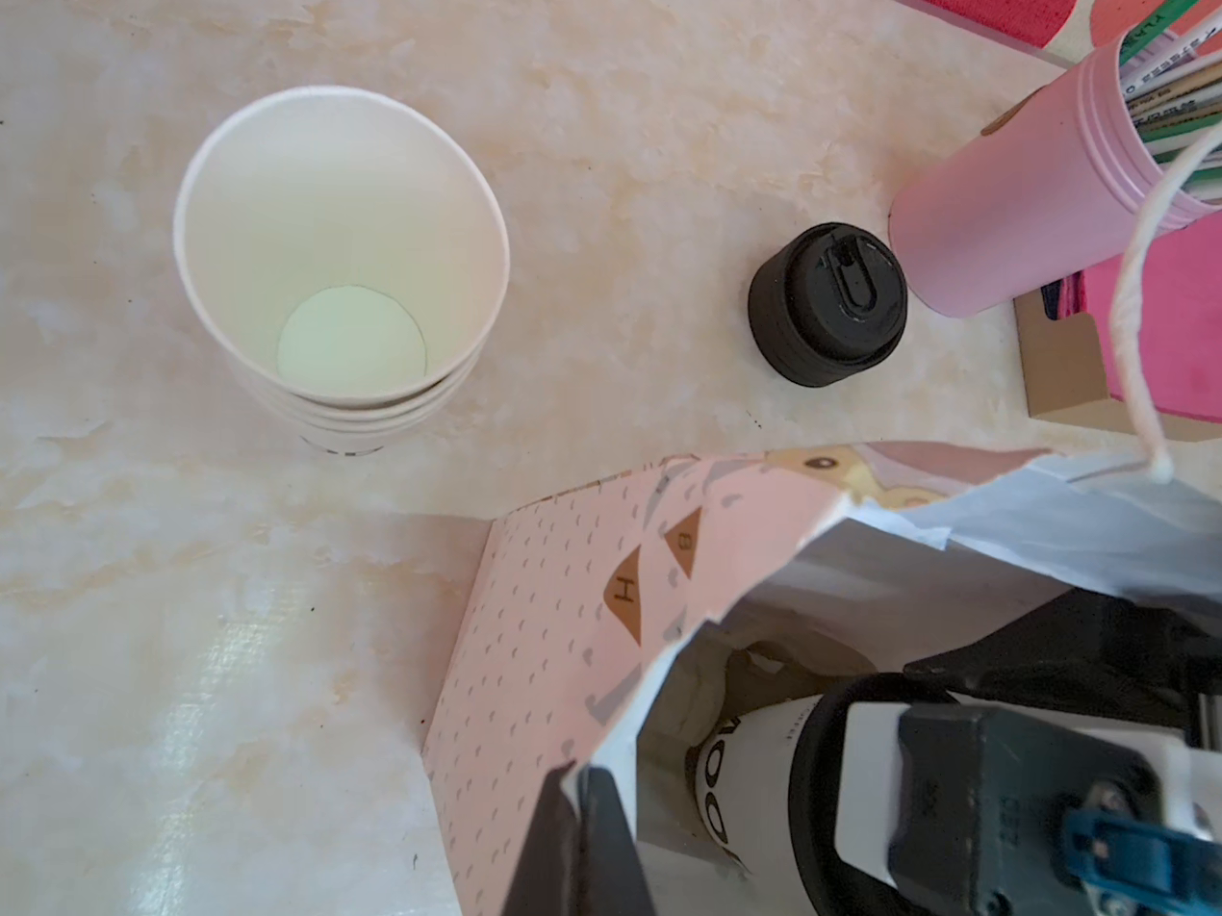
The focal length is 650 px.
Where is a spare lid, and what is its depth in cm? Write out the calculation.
Location: (827, 303)
Edges: (753, 337), (902, 271)
Apparent span = √((902 − 753)² + (337 − 271)²) = 163 px
Real span ≈ 9.5 cm
Distance from the camera = focal length × real span ÷ apparent span = 650 × 9.5 ÷ 163 = 37.9 cm
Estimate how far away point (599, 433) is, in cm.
36.7
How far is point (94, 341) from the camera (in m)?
0.292
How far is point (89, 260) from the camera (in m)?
0.298
